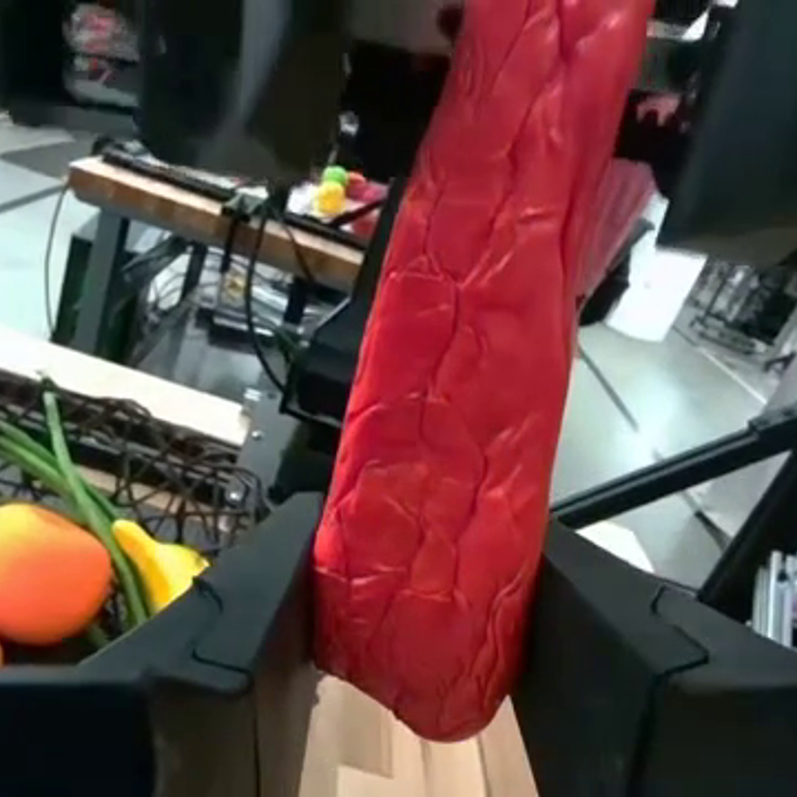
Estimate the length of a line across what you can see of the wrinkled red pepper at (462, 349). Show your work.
Physical span ≈ 2.3 cm
Opposite edges: (366, 324), (567, 377)
Apparent span = √((567 − 366)² + (377 − 324)²) = 208 px
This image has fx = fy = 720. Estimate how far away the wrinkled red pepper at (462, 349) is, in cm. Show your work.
Depth = focal length × physical span ÷ apparent span = 720 × 2.3 ÷ 208 = 8.0 cm
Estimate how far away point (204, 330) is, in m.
2.690
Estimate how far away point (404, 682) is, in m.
0.082
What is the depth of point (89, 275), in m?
1.628
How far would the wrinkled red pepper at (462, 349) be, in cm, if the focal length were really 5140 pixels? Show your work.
Depth = focal length × physical span ÷ apparent span = 5140 × 2.3 ÷ 208 = 56.8 cm
